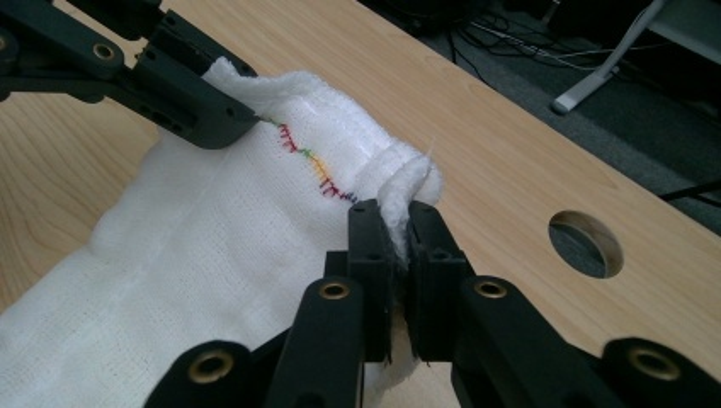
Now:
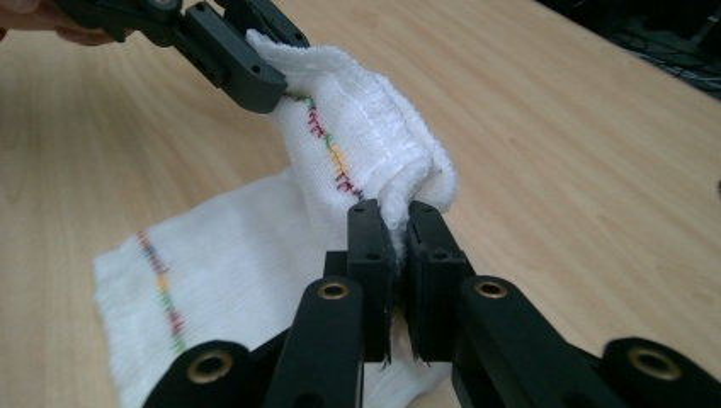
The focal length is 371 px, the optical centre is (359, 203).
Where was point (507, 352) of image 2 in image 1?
on the gripper
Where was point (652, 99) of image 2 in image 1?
[491, 128]
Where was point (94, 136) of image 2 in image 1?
out of view
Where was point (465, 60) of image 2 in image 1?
hidden
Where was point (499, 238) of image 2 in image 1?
hidden
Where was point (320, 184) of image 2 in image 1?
moved
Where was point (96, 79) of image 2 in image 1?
out of view
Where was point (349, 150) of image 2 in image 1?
moved
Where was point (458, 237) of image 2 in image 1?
hidden
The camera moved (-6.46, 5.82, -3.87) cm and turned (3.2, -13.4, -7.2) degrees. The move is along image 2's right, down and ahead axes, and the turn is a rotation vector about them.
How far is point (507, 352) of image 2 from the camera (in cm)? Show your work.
Same point in image 1: it moves with the camera, so can't triangulate
Depth by eye ~ 5.2 cm
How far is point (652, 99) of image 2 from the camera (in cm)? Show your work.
Same point in image 1: (491, 128)
Lens distortion: small
Without the rotation = (491, 128) rotated by (-3.2, 13.4, 7.2) degrees = (606, 166)
Shift in y = 166 - 99 = 67 px
Pixels from centre = 166 - 203 = -37 px
Depth = (focal length * move down - pixels from centre * move ahead) / shift = (371 * 5.82 - (-37) * (-3.87)) / 67 = (2159.22 - 143.19) / 67 = 2016.03 / 67 = 30.1 cm
